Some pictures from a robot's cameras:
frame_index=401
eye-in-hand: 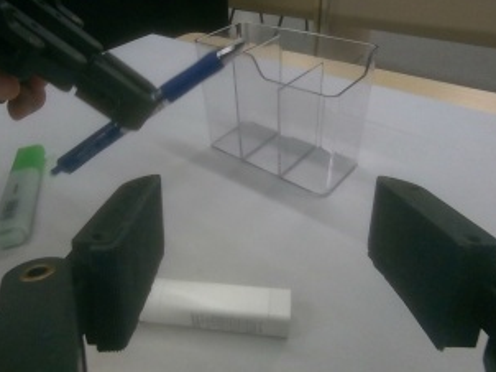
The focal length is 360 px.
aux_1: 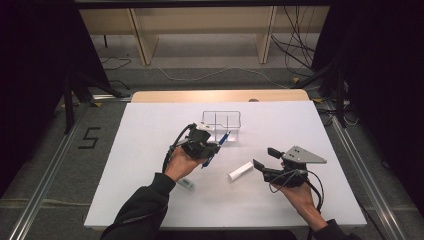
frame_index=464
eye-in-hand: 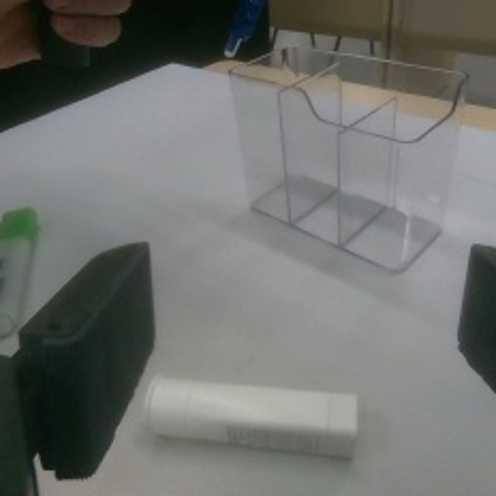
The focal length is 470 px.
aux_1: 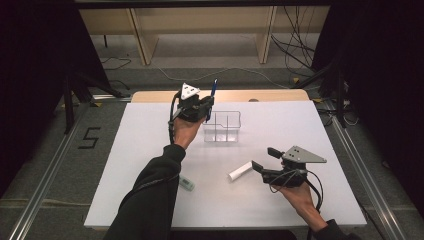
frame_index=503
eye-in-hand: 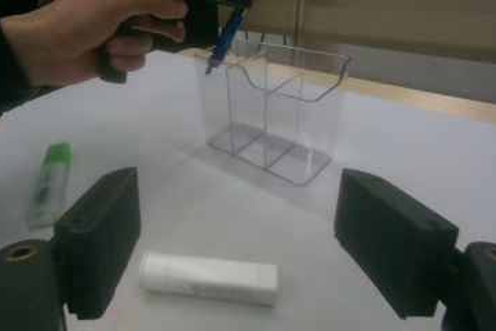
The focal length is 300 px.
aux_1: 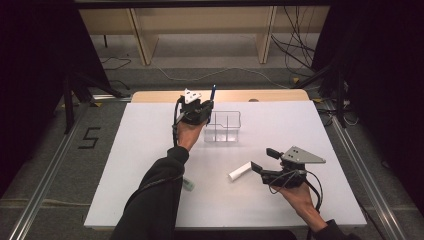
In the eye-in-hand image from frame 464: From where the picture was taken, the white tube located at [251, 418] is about 7 in away.
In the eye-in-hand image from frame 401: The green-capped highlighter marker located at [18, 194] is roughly 1 in across.
